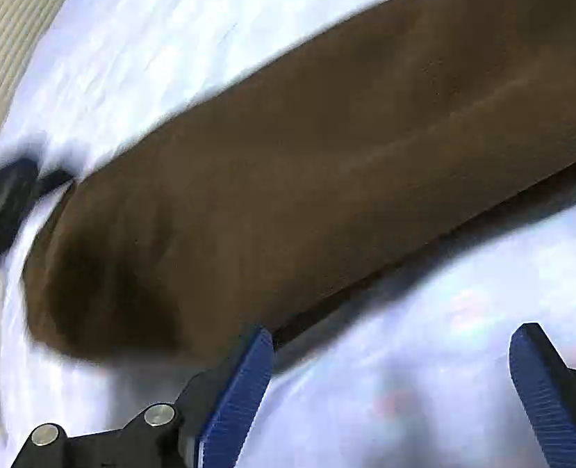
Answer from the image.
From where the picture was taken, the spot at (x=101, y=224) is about 28.6 cm away.
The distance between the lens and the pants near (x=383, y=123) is 22.8 cm.
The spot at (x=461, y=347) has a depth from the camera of 18.9 cm.
